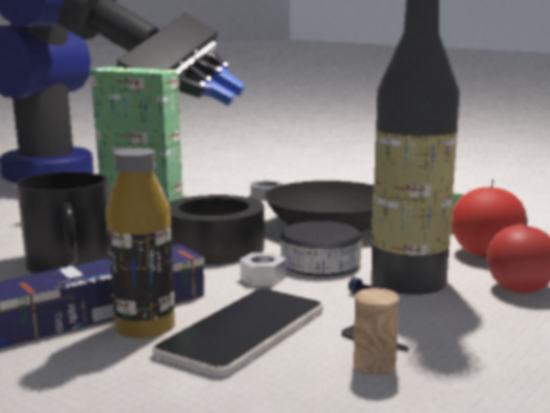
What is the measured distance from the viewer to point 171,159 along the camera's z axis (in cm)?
87.3

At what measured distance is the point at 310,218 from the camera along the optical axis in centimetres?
80.3

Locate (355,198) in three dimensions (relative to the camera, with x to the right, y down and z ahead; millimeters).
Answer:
(104, -11, 928)

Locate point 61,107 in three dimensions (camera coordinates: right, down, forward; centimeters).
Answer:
(-31.5, -14.5, 111.4)

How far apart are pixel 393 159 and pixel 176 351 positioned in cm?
25.3

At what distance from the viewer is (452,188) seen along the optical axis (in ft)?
2.159

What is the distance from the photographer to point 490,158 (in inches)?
51.15

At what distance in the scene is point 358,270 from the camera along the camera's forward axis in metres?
0.734

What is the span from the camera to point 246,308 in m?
0.622

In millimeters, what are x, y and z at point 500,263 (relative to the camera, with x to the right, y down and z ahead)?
(208, 52, 648)

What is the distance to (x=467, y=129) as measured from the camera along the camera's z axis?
5.303 feet

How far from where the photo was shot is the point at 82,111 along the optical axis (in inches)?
73.24

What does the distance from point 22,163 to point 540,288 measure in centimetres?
76.6

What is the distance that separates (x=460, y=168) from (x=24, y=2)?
27.88 inches

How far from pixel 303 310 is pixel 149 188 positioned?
0.541ft

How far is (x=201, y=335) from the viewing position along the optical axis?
0.572 m
